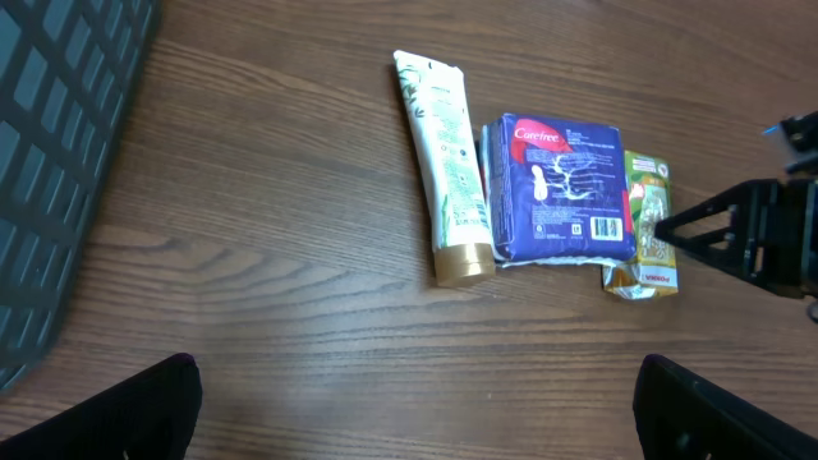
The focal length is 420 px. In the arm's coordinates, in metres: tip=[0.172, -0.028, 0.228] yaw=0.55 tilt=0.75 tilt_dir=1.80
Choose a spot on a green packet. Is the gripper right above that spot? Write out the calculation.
Green packet: pixel (643, 279)
Where the gripper would land: (319, 349)
Gap right in the image ~ 0.275 m
Gap up in the image ~ 0.062 m
Image right, in the arm's axes = (cos(yaw), sin(yaw)) = (cos(0.55), sin(0.55)) = (0.853, 0.523)
Image up, in the arm's axes = (-sin(yaw), cos(yaw)) = (-0.523, 0.853)
Move = gap right * image right + gap up * image up = 0.275 * (0.853, 0.523) + 0.062 * (-0.523, 0.853) = (0.202, 0.197) m
Target = tip + move = (0.172, -0.028) + (0.202, 0.197) = (0.374, 0.169) m
Length of the move = sqrt(0.202**2 + 0.197**2) = 0.282 m
Lined up (within 0.02 m)? 0.282 >= 0.02, so no
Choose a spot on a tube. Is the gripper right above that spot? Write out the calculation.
Tube: pixel (432, 88)
Where the gripper would land: (319, 349)
Gap right in the image ~ 0.079 m
Gap up in the image ~ 0.221 m
Image right, in the arm's axes = (cos(yaw), sin(yaw)) = (cos(0.55), sin(0.55)) = (0.853, 0.523)
Image up, in the arm's axes = (-sin(yaw), cos(yaw)) = (-0.523, 0.853)
Move = gap right * image right + gap up * image up = 0.079 * (0.853, 0.523) + 0.221 * (-0.523, 0.853) = (-0.048, 0.230) m
Target = tip + move = (0.172, -0.028) + (-0.048, 0.230) = (0.124, 0.202) m
Length of the move = sqrt((-0.048)**2 + 0.230**2) = 0.235 m
Lined up (within 0.02 m)? 0.235 >= 0.02, so no
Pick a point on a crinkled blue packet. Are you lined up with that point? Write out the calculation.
Crinkled blue packet: pixel (552, 159)
Where the gripper would land: (319, 349)
Gap right in the image ~ 0.176 m
Gap up in the image ~ 0.156 m
Image right, in the arm's axes = (cos(yaw), sin(yaw)) = (cos(0.55), sin(0.55)) = (0.853, 0.523)
Image up, in the arm's axes = (-sin(yaw), cos(yaw)) = (-0.523, 0.853)
Move = gap right * image right + gap up * image up = 0.176 * (0.853, 0.523) + 0.156 * (-0.523, 0.853) = (0.069, 0.225) m
Target = tip + move = (0.172, -0.028) + (0.069, 0.225) = (0.241, 0.197) m
Length of the move = sqrt(0.069**2 + 0.225**2) = 0.235 m
Lined up (within 0.02 m)? 0.235 >= 0.02, so no
